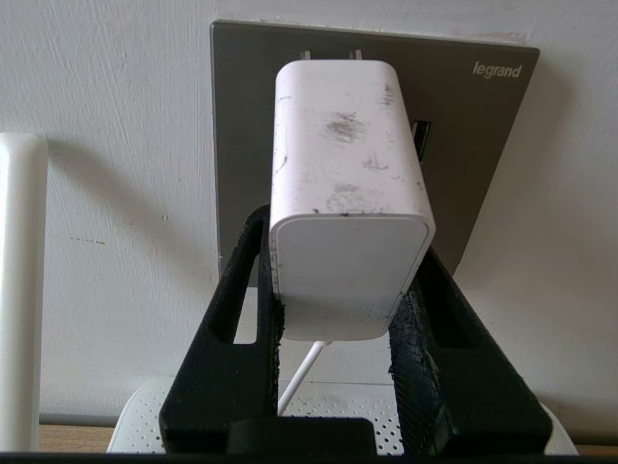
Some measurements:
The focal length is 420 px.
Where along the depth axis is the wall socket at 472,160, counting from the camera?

Its depth is about 130 millimeters.

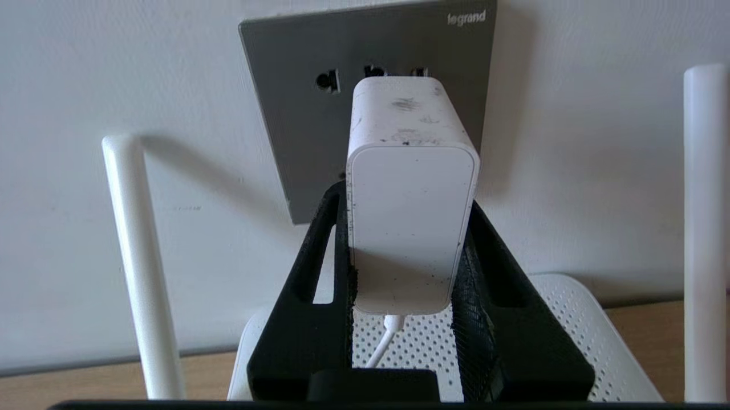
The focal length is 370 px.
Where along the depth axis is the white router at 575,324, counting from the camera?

Its depth is about 203 millimeters.

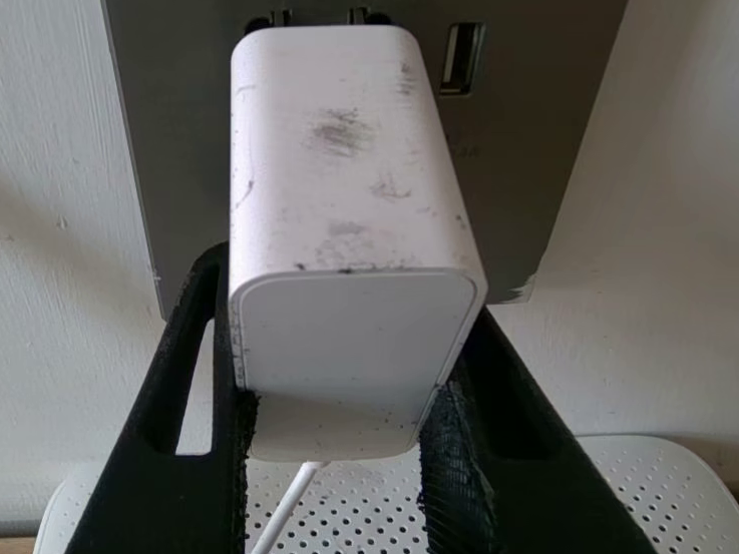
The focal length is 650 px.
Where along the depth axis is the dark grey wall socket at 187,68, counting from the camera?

Its depth is about 109 millimeters.

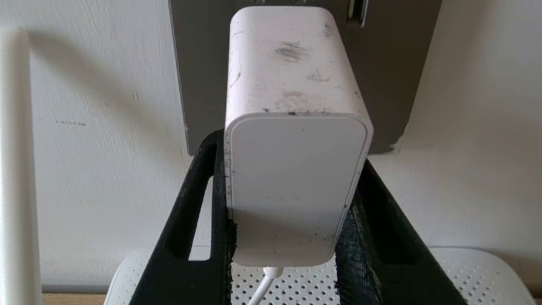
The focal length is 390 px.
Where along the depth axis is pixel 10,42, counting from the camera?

Its depth is about 130 millimeters.

